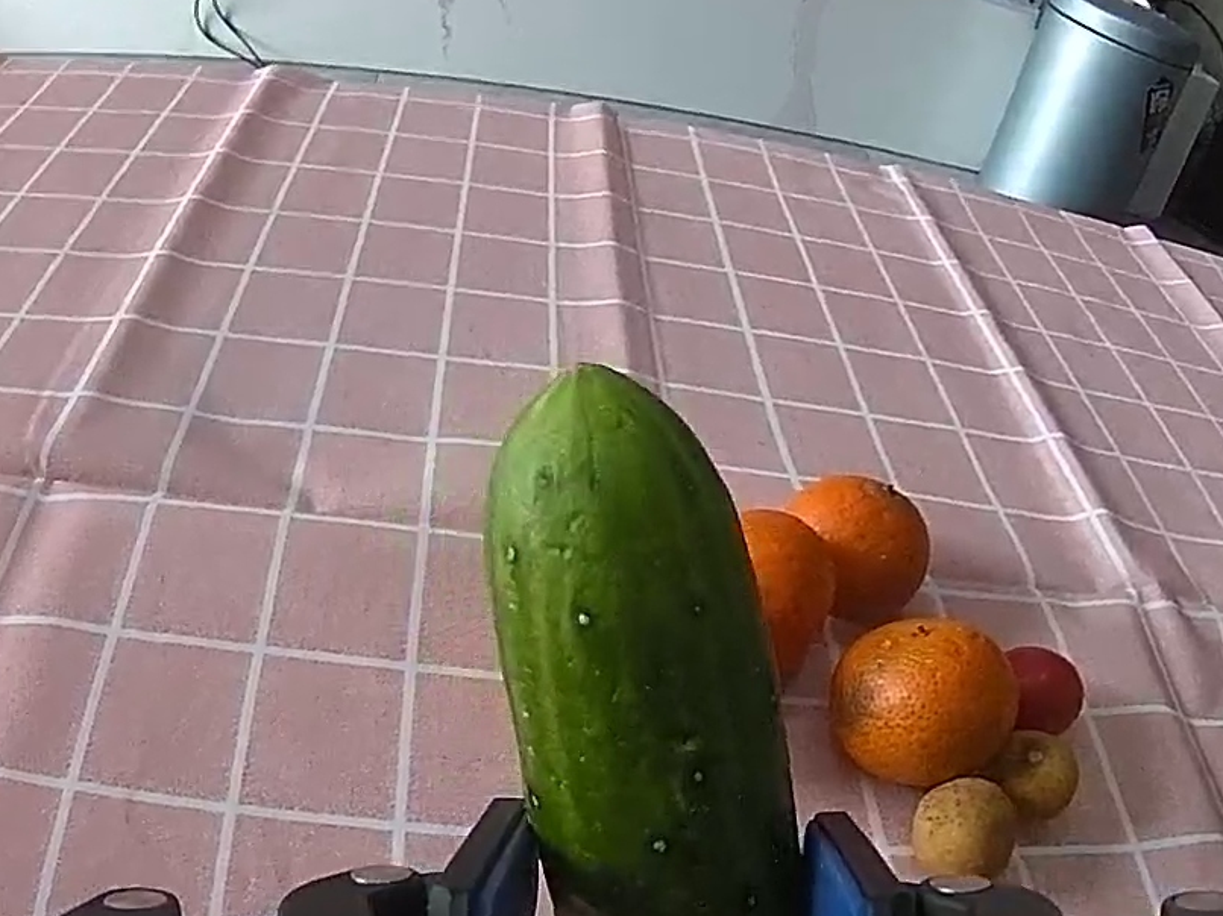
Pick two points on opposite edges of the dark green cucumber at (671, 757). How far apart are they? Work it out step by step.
Real size ≈ 3.2 cm
Edge pixels: (524, 786), (785, 735)
Size in the image = √((785 − 524)² + (786 − 735)²) = 266 px
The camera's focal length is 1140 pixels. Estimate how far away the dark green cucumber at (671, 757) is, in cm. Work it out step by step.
Depth = focal length × real size ÷ size in the image = 1140 × 3.2 ÷ 266 = 13.7 cm
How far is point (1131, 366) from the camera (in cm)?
50.8
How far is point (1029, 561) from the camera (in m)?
0.373
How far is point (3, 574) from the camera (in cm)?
26.6
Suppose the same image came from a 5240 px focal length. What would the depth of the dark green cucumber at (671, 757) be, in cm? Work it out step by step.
Depth = focal length × real size ÷ size in the image = 5240 × 3.2 ÷ 266 = 63.0 cm
